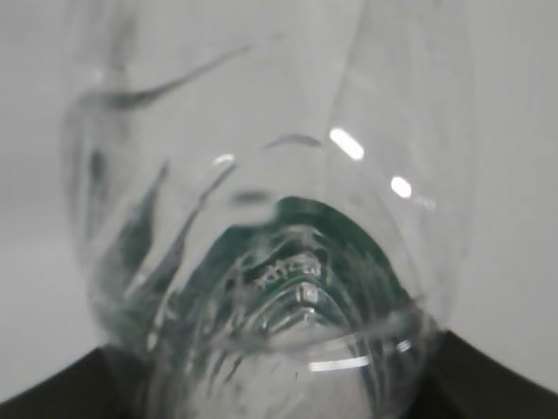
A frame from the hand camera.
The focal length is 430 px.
Input: Would you say the surface at [506, 287] or the surface at [460, 351] is farther from the camera?
Output: The surface at [506, 287]
Input: Hey, which is nearer the camera, the surface at [18, 47] or the surface at [19, 292]?
Output: The surface at [18, 47]
Input: The surface at [471, 336] is how far from the camera?
Output: Around 35.6 cm
